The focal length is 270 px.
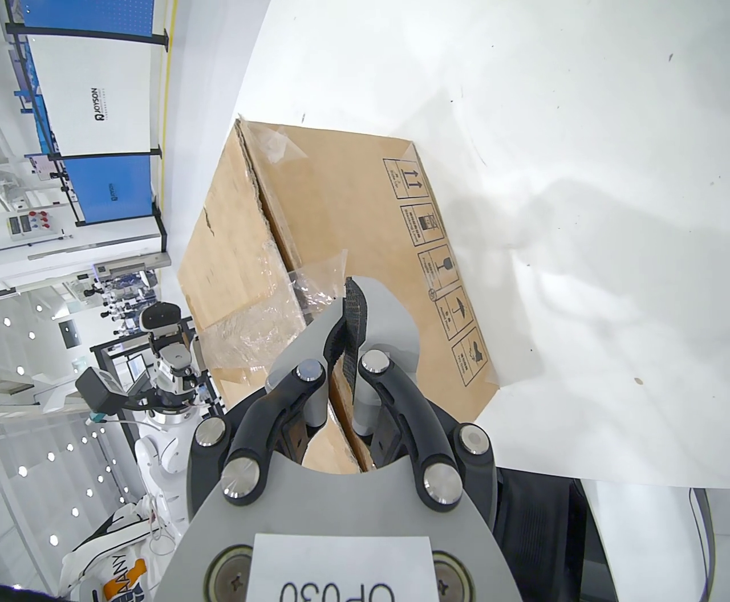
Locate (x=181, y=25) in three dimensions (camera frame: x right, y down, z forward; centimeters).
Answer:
(-128.6, -204.9, 192.9)

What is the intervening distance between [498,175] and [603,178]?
65 mm

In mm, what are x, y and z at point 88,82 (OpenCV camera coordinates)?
(-2304, -1852, 2191)

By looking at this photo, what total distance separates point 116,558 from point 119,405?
68.4cm

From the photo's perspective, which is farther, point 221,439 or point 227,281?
point 227,281

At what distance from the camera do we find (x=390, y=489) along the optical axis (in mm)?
61

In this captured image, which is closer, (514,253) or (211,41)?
(514,253)

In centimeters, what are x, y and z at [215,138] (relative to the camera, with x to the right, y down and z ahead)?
(-102.9, -116.7, 205.9)

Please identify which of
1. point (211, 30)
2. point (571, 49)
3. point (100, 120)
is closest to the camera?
point (571, 49)

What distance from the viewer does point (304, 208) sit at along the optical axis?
162 mm

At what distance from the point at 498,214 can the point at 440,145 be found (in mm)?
76

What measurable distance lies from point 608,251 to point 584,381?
9.8 cm

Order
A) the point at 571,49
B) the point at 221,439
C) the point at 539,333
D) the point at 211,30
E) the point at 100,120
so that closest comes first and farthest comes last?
the point at 221,439
the point at 571,49
the point at 539,333
the point at 211,30
the point at 100,120

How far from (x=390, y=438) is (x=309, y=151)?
16.5 centimetres

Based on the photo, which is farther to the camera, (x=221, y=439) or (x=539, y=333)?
(x=539, y=333)

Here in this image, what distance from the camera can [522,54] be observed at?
6.35 inches

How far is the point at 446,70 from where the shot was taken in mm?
200

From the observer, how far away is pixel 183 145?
263.1 centimetres

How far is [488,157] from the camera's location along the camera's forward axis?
0.20 m

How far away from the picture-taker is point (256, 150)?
0.495 ft

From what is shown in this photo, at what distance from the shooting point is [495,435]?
0.26 m

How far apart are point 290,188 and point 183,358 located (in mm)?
364

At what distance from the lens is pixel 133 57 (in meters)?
2.21
